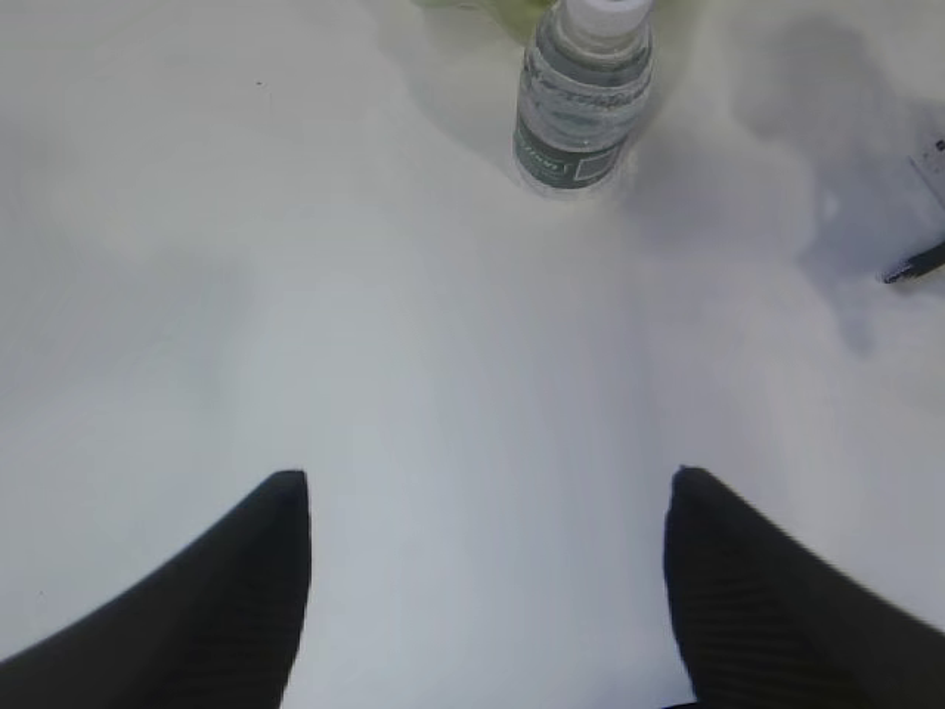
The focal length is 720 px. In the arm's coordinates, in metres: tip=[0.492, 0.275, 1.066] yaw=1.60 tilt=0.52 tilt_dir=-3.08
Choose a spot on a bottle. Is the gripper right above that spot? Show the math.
Bottle: pixel (588, 55)
Going straight down, the gripper lands at: (490, 465)
Gap right in the image ≈ 0.039 m
Gap up in the image ≈ 0.165 m
Image right, in the arm's axes = (cos(yaw), sin(yaw)) = (cos(1.60), sin(1.60)) = (-0.029, 1.000)
Image up, in the arm's axes = (-sin(yaw), cos(yaw)) = (-1.000, -0.029)
Move = gap right × image right + gap up × image up = 0.039 × (-0.029, 1.000) + 0.165 × (-1.000, -0.029) = (-0.166, 0.034) m
Target = tip + move = (0.492, 0.275) + (-0.166, 0.034) = (0.326, 0.309) m
Distance to move = √((-0.166)² + 0.034²) = 0.169 m
Lined up (within 0.02 m)? 0.169 ≥ 0.02, so no
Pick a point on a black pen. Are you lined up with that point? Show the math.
Black pen: pixel (907, 272)
Going straight down, the gripper lands at: (490, 465)
Gap right in the image ≈ 0.235 m
Gap up in the image ≈ 0.110 m
Image right, in the arm's axes = (cos(yaw), sin(yaw)) = (cos(1.60), sin(1.60)) = (-0.029, 1.000)
Image up, in the arm's axes = (-sin(yaw), cos(yaw)) = (-1.000, -0.029)
Move = gap right × image right + gap up × image up = 0.235 × (-0.029, 1.000) + 0.110 × (-1.000, -0.029) = (-0.117, 0.232) m
Target = tip + move = (0.492, 0.275) + (-0.117, 0.232) = (0.375, 0.507) m
Distance to move = √((-0.117)² + 0.232²) = 0.260 m
Lined up (within 0.02 m)? 0.260 ≥ 0.02, so no
